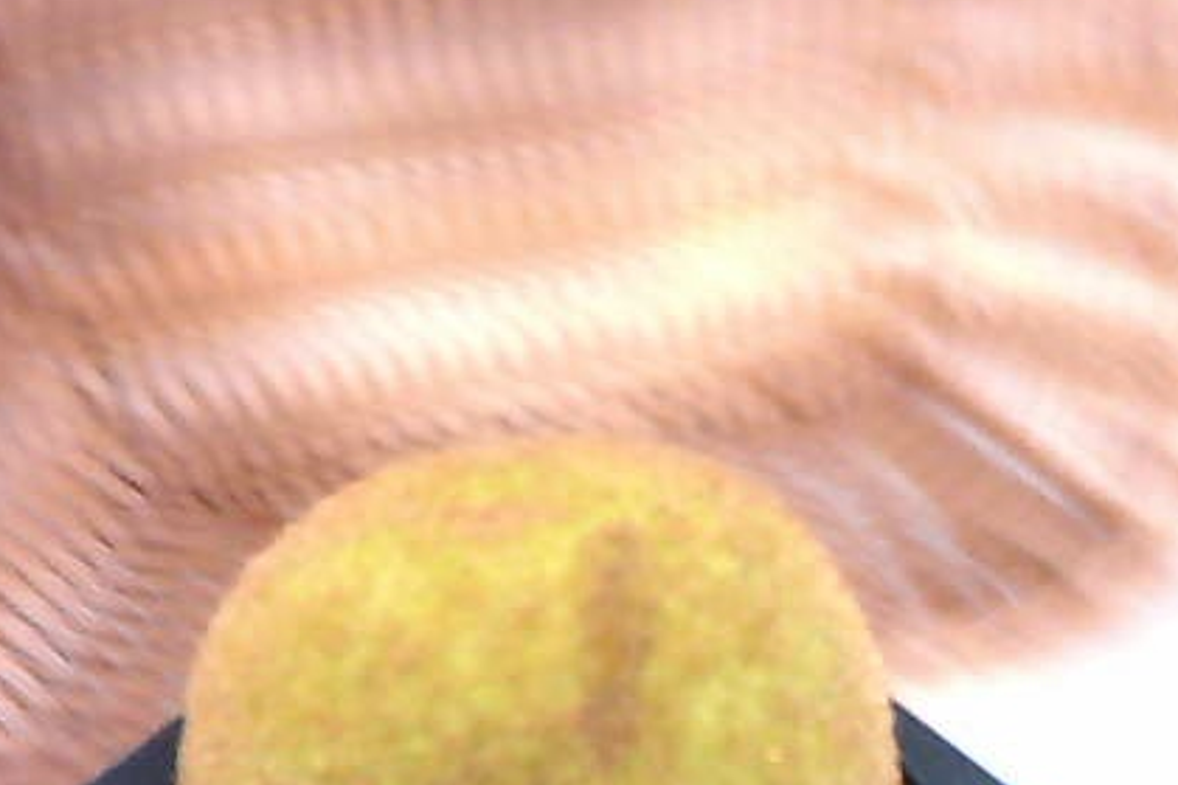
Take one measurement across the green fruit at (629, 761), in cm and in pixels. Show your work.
Real size ≈ 5.1 cm
Edges: (181, 761), (895, 761)
Size in the image = 895 - 181 = 714 px
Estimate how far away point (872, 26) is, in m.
0.19
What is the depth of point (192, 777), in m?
0.09
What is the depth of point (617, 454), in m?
0.10
